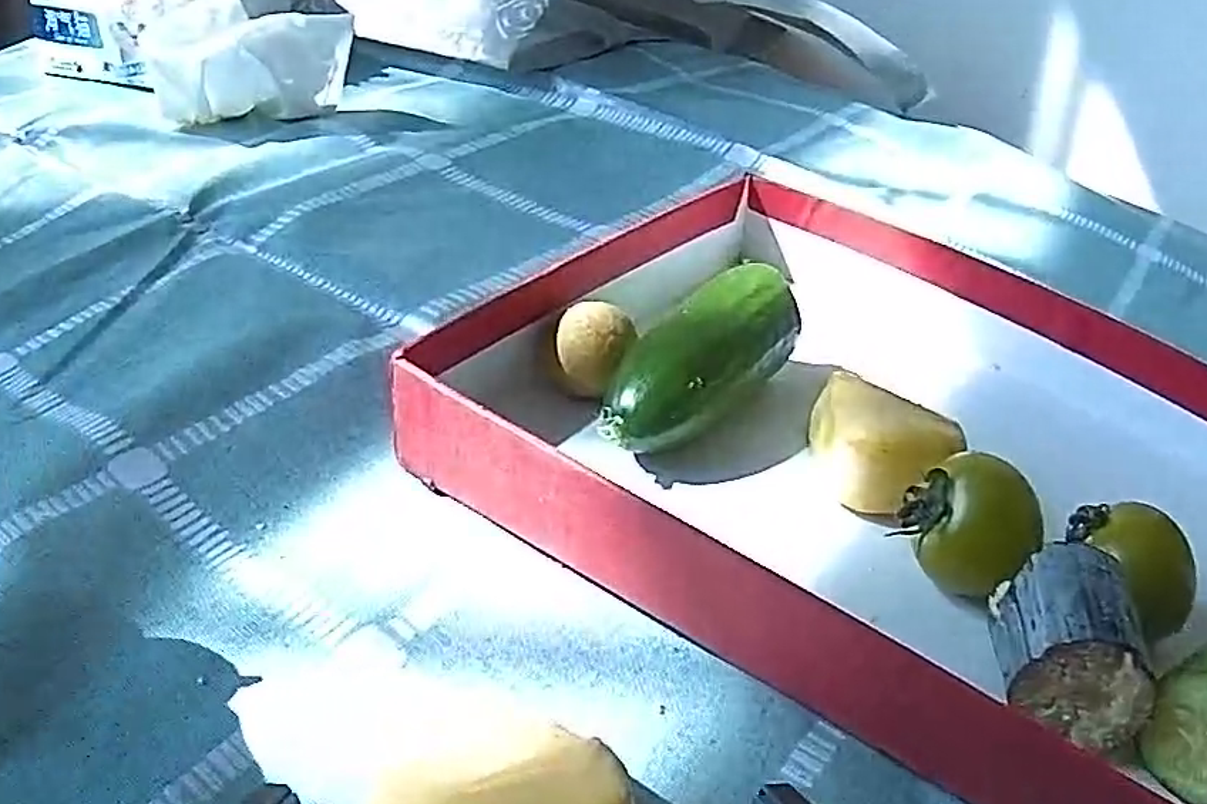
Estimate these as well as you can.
If the tomato @ (975, 518) is to end up where the whole cucumber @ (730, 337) is now, must it go left or right in the camera view?
Answer: Left
In a horizontally flipped copy of this photo, which side would the whole cucumber be on compared with the tomato @ (975, 518), left or right?
Answer: Right
To tow the tray @ (840, 646) further from the centre of the photo, which side of it should the rope be tied to, right or left?
Answer: Right
Which side of the frame should the arm head for if it wants to touch the tray @ (840, 646): left or right?
Answer: Right
